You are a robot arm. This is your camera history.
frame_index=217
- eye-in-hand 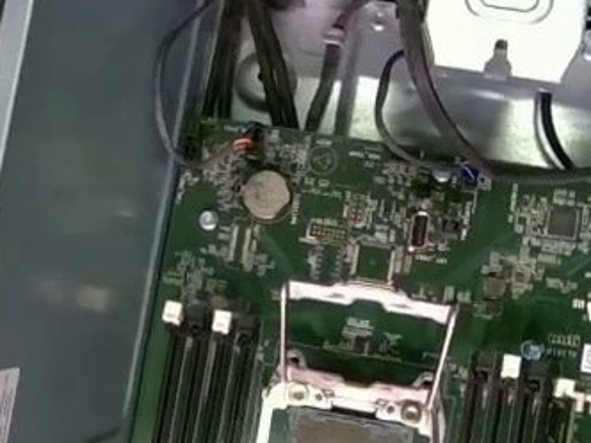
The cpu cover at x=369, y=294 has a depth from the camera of ten inches.
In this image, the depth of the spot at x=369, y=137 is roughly twelve inches.
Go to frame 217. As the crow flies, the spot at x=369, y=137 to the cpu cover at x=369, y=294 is four inches.
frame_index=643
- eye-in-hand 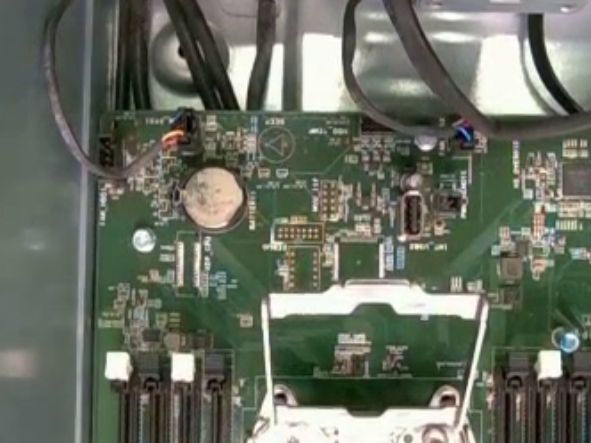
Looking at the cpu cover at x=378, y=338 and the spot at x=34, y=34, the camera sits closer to the spot at x=34, y=34.
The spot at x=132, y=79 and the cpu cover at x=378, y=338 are five inches apart.
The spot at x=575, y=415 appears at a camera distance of nine inches.
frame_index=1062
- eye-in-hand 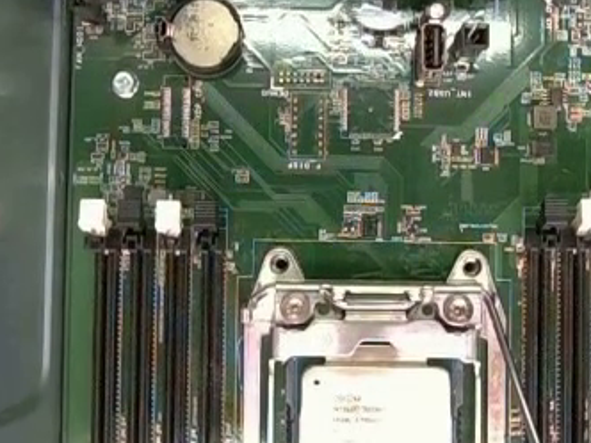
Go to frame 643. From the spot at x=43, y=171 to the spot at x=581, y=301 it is seven inches.
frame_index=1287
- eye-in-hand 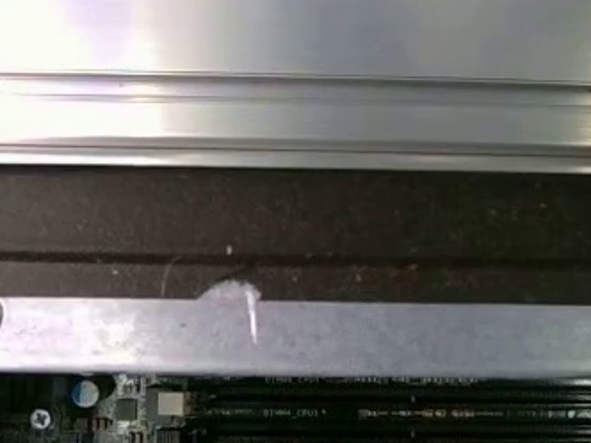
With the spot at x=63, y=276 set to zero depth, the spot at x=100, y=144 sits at eight inches.
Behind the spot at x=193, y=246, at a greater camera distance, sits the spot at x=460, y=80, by seven inches.
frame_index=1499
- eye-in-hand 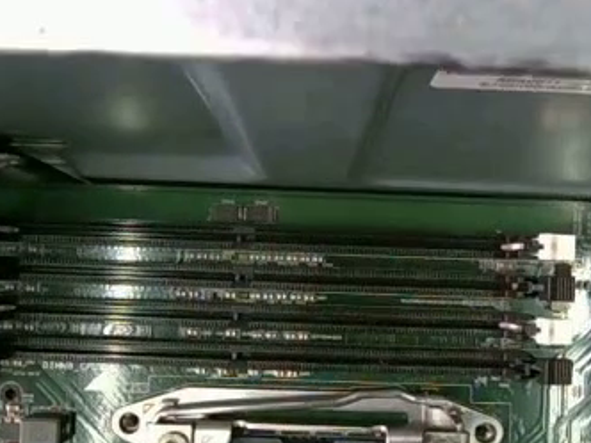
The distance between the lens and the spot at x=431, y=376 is seven inches.
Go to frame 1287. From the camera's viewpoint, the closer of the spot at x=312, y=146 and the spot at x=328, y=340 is the spot at x=328, y=340.
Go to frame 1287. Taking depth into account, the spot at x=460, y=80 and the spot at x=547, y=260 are eight inches apart.
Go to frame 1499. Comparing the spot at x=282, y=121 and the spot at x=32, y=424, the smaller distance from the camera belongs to the spot at x=282, y=121.
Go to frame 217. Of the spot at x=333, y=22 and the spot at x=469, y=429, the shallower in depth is the spot at x=469, y=429.
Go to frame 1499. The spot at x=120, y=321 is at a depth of seven inches.
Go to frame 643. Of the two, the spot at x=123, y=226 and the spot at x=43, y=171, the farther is the spot at x=123, y=226.
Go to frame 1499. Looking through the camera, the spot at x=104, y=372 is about seven inches away.
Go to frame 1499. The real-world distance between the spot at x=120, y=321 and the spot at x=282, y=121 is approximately four inches.
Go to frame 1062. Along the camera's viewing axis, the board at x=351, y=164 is eight inches out.
